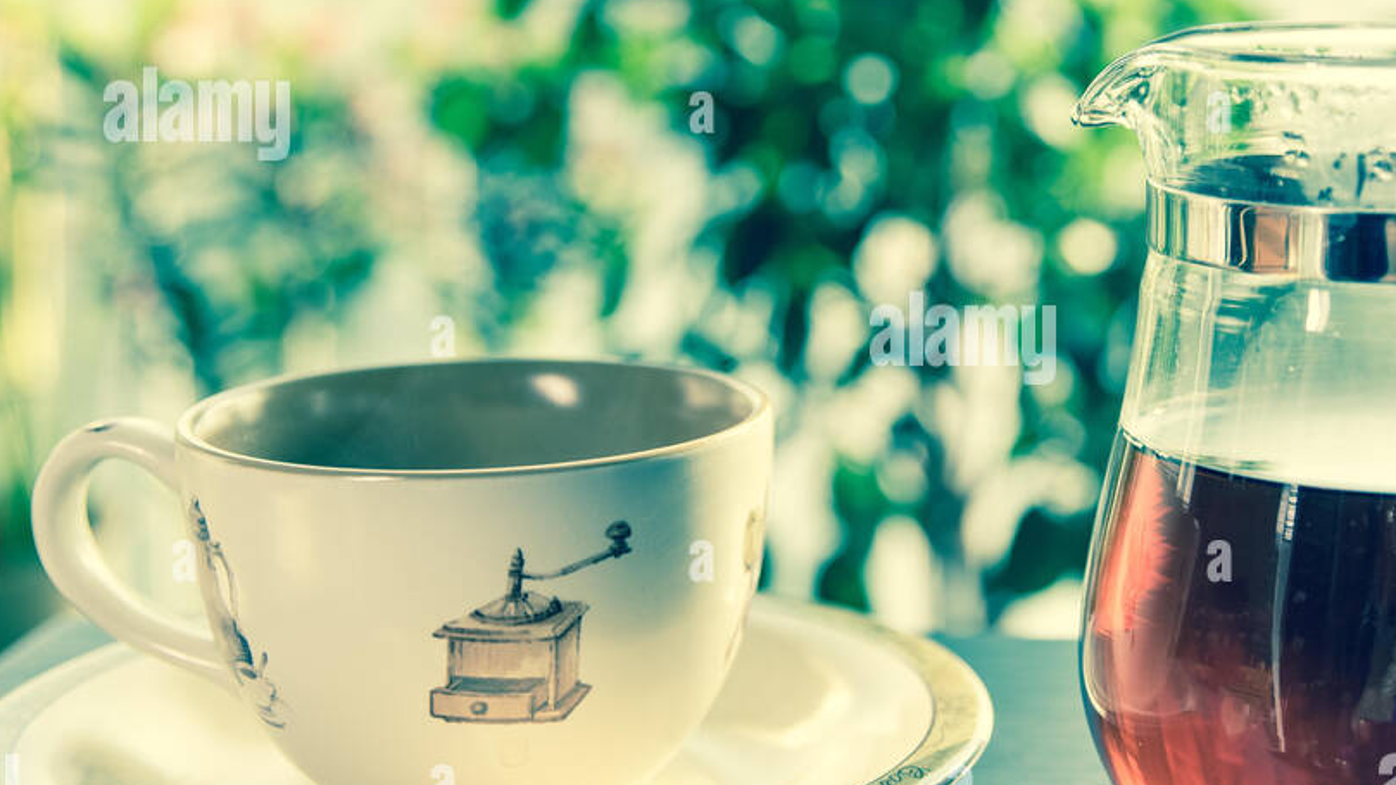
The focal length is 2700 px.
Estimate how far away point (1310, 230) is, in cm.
37.7
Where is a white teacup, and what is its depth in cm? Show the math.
Position in the image: (452, 577)
Opposite edges: (42, 549), (748, 589)
Size in pixels = sqrt((748 - 42)^2 + (589 - 549)^2) = 707 px
True size: about 10.7 cm
Distance from the camera = focal length * true size / size in pixels = 2700 * 10.7 / 707 = 40.9 cm
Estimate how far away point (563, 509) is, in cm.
39.3
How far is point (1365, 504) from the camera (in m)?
0.367
